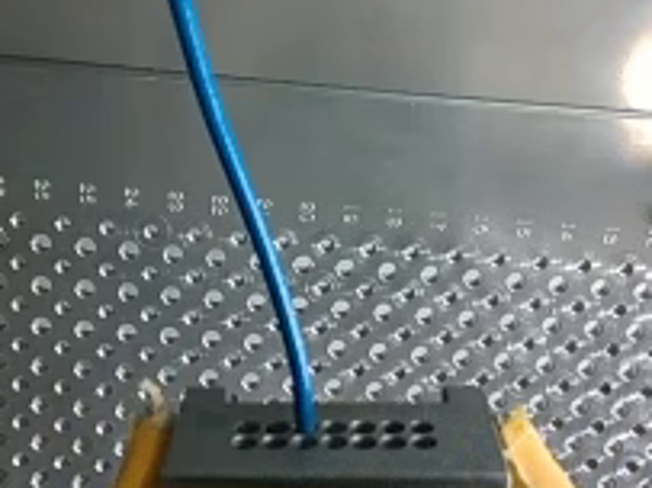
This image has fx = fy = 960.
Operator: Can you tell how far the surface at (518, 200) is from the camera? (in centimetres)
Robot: 44.1 centimetres
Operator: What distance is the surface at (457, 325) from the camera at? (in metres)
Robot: 0.455 metres
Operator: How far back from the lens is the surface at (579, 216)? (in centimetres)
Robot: 44.3 centimetres
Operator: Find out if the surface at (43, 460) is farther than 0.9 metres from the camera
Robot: no
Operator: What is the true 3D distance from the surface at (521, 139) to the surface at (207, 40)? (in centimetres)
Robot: 14.4 centimetres
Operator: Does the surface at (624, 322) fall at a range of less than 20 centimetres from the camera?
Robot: no
